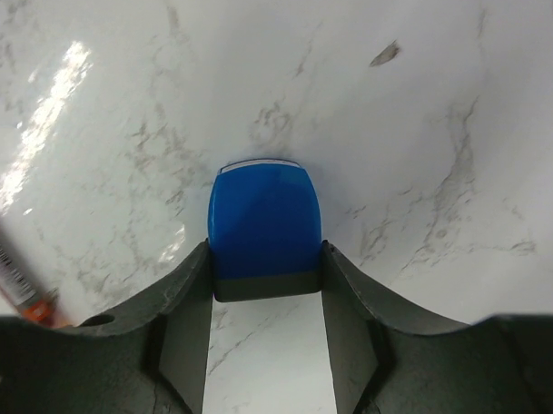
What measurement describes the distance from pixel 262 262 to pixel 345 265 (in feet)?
0.100

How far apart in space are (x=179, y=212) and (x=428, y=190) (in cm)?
10.7

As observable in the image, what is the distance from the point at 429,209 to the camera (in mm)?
157

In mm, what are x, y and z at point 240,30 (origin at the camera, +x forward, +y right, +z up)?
(130, -13, 65)

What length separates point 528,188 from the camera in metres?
0.158

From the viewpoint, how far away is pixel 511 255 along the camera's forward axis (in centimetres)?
16.8

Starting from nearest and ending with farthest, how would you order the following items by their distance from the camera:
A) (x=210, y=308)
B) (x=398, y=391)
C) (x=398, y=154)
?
1. (x=398, y=391)
2. (x=210, y=308)
3. (x=398, y=154)

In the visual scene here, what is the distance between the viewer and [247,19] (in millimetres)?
129

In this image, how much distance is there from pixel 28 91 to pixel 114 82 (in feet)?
0.105

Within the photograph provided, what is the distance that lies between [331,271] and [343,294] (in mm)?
19

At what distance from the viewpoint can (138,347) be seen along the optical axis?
0.198ft

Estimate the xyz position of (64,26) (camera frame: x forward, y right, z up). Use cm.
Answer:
(12.5, -7.6, 6.5)

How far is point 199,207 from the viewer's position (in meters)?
0.149

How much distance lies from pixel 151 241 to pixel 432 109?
12.9 centimetres

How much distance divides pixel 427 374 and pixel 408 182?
11.1 centimetres

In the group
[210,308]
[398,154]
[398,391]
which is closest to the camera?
[398,391]

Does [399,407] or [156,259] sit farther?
[156,259]

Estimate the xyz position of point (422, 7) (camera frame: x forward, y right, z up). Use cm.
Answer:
(13.3, 5.5, 7.5)

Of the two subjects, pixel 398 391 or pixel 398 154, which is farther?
pixel 398 154

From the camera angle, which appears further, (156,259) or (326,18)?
(156,259)

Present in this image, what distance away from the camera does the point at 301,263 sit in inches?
5.20

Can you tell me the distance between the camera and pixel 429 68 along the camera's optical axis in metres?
0.140

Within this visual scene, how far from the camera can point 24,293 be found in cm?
14.7
